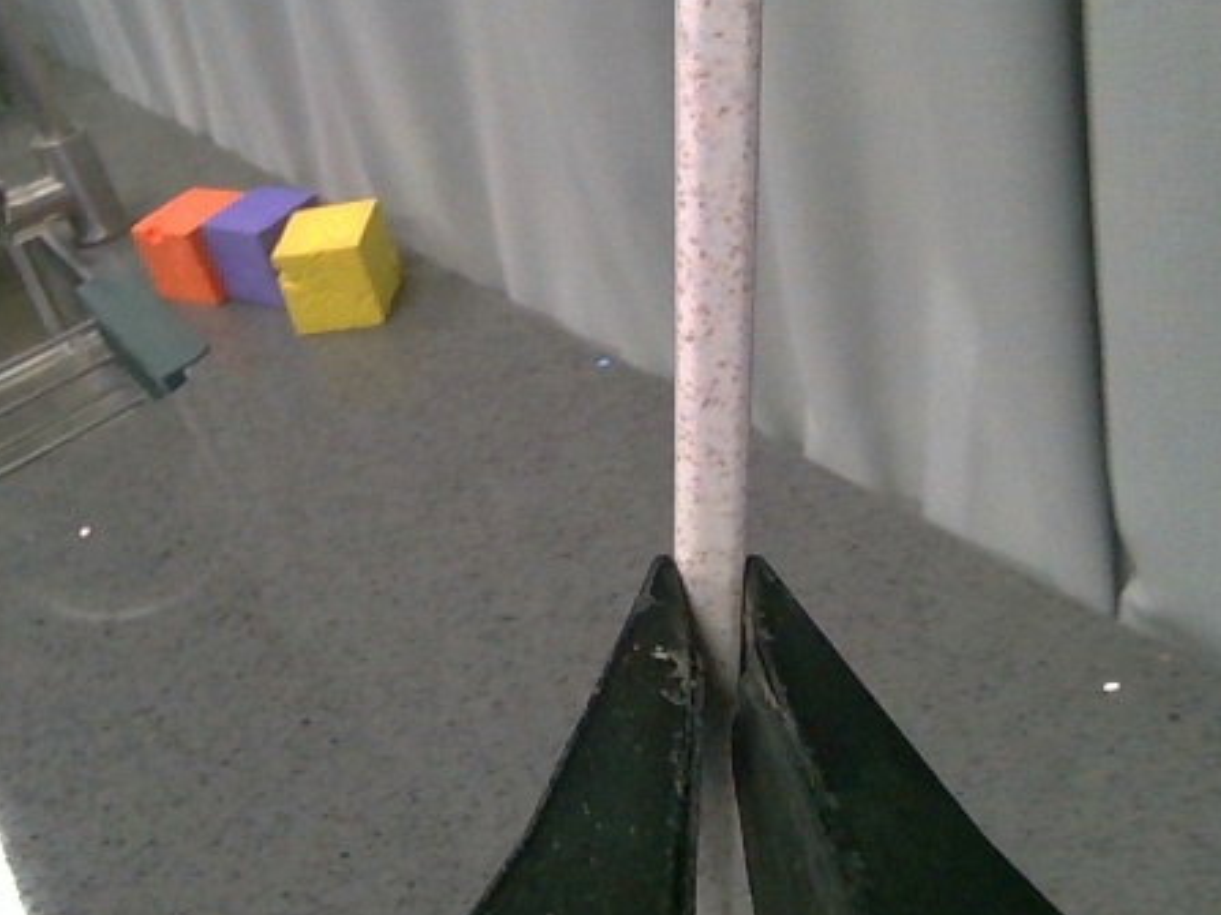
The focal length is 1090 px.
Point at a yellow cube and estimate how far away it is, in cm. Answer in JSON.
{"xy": [337, 263], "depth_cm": 67.8}
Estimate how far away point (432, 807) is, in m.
0.40
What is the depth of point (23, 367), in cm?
76.5
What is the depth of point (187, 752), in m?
0.44
